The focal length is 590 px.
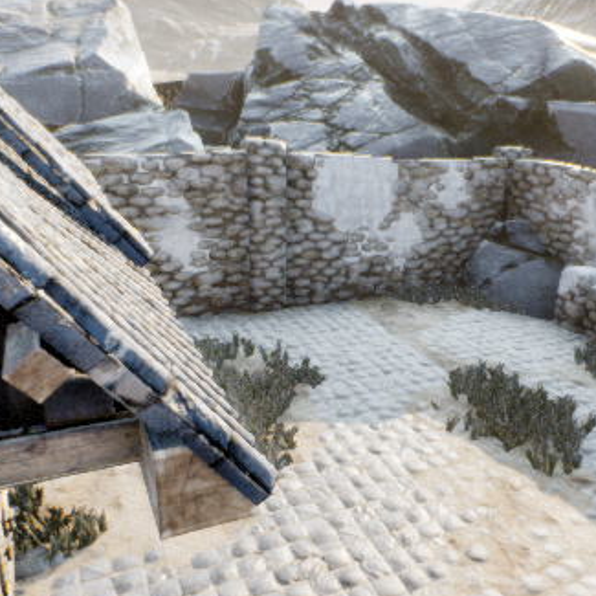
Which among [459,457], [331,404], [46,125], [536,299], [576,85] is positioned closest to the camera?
[459,457]

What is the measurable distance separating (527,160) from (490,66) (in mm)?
5091

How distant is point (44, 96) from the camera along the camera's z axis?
58.5ft

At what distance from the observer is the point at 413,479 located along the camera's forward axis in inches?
254

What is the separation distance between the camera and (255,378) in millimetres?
8364

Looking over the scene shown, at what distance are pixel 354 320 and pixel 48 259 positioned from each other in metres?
10.2

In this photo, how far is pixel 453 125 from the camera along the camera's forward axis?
1651 cm

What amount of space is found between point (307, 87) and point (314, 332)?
9872 mm

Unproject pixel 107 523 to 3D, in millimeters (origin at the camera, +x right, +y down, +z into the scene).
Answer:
(-1787, 2177, 5781)

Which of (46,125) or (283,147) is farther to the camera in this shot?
(46,125)

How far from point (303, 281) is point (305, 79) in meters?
8.74

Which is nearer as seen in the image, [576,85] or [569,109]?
[569,109]

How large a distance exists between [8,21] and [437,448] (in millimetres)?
21345

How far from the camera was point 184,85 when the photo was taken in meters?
22.9

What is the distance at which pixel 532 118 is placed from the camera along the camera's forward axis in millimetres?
15216

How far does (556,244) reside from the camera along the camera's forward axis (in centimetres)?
1221

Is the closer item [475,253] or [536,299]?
[536,299]

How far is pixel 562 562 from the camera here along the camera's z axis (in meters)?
5.17

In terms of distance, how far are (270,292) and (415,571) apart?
7282 millimetres

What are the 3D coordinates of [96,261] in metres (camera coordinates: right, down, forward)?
(-0.79, -0.14, 2.50)

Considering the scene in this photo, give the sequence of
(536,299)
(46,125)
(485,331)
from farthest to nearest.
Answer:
(46,125) > (536,299) > (485,331)

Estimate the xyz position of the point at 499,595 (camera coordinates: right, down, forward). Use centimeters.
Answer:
(178, 261, 483)

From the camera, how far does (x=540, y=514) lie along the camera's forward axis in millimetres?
5837
